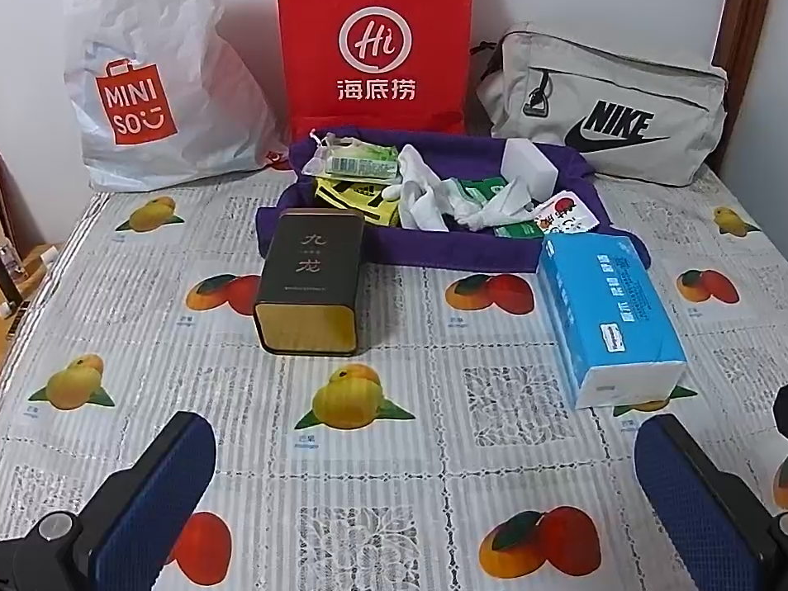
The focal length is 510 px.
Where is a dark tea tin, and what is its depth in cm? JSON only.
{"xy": [312, 281], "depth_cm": 38.5}
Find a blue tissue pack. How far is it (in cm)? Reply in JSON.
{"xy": [608, 317], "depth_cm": 37.8}
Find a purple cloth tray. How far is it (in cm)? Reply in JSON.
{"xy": [458, 250], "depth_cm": 48.3}
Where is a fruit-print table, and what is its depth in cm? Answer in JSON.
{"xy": [384, 559], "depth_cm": 28.7}
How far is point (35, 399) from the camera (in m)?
0.337
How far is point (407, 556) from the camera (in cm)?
28.9
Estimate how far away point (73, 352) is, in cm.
38.3
